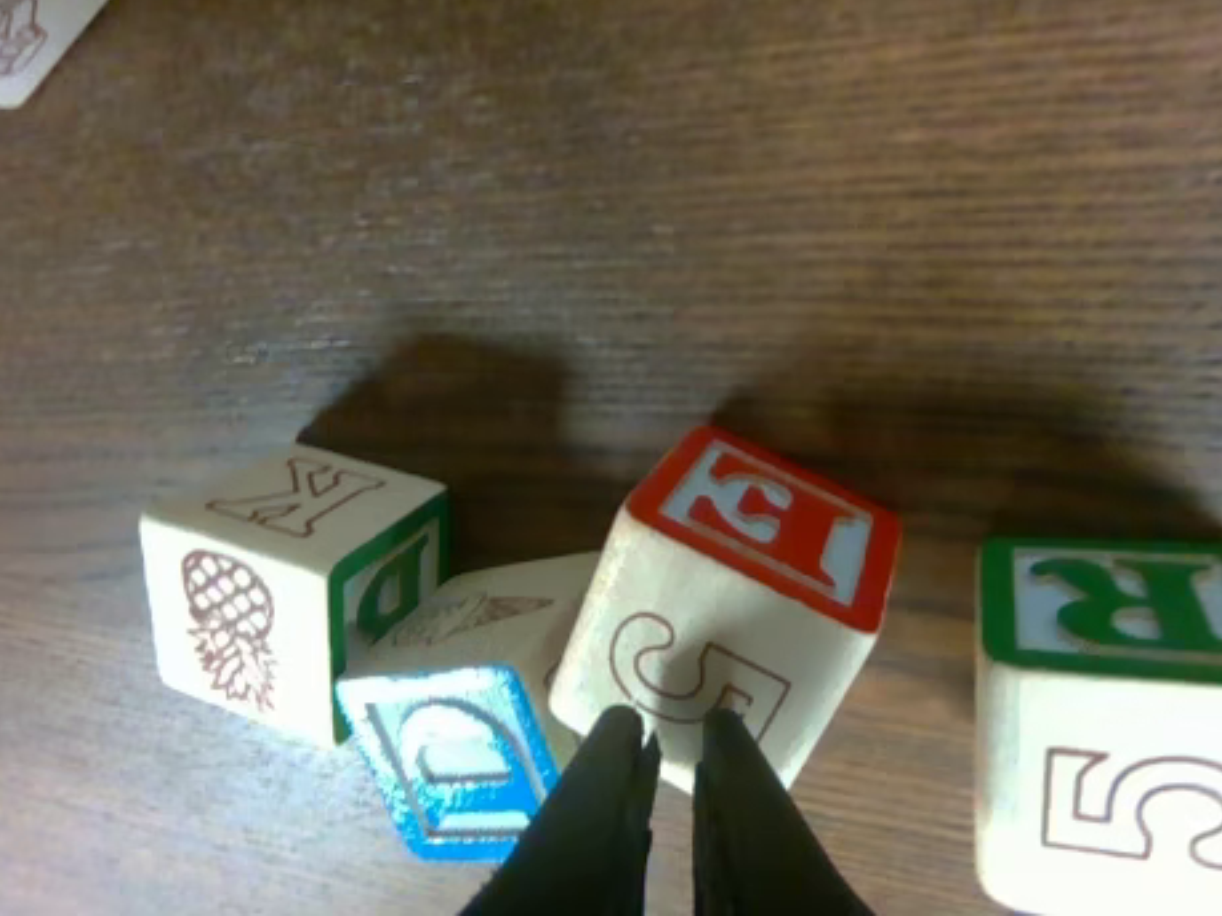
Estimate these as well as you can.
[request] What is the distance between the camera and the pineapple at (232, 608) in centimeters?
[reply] 11.5
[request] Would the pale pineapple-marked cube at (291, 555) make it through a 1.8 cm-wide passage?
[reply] No
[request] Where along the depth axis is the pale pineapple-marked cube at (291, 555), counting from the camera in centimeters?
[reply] 11.0
